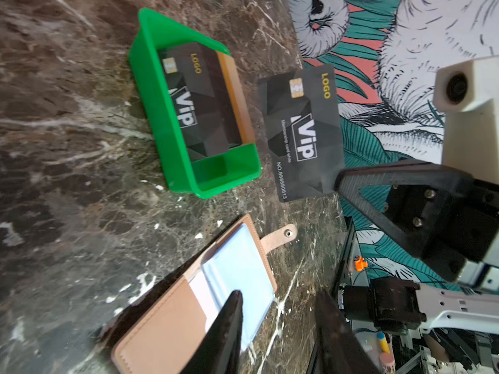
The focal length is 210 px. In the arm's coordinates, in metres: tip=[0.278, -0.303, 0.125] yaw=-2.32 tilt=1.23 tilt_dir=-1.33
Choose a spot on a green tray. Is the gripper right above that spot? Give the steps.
Green tray: pixel (171, 32)
Where the gripper would land: (140, 296)
Gap right in the image ≈ -0.045 m (measured in the arm's xy plane; from this camera angle, the point appears right of the landing spot)
Gap up in the image ≈ 0.176 m
Image right, in the arm's axes = (cos(yaw), sin(yaw)) = (cos(-2.32), sin(-2.32)) = (-0.681, -0.732)
Image up, in the arm's axes = (-sin(yaw), cos(yaw)) = (0.732, -0.681)
Move = gap right · image right + gap up · image up = -0.045 · (-0.681, -0.732) + 0.176 · (0.732, -0.681) = (0.159, -0.087) m
Goal = tip + move = (0.278, -0.303) + (0.159, -0.087) = (0.437, -0.390) m
Length of the move = √(0.159² + (-0.087)²) = 0.181 m
Lined up (within 0.02 m)? 0.181 ≥ 0.02, so no
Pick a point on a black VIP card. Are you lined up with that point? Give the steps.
Black VIP card: pixel (298, 95)
Where the gripper would land: (140, 296)
Gap right in the image ≈ 0.011 m
Gap up in the image ≈ 0.118 m
Image right, in the arm's axes = (cos(yaw), sin(yaw)) = (cos(-2.32), sin(-2.32)) = (-0.681, -0.732)
Image up, in the arm's axes = (-sin(yaw), cos(yaw)) = (0.732, -0.681)
Move = gap right · image right + gap up · image up = 0.011 · (-0.681, -0.732) + 0.118 · (0.732, -0.681) = (0.079, -0.088) m
Goal = tip + move = (0.278, -0.303) + (0.079, -0.088) = (0.357, -0.391) m
Length of the move = √(0.079² + (-0.088)²) = 0.118 m
Lined up (within 0.02 m)? 0.118 ≥ 0.02, so no
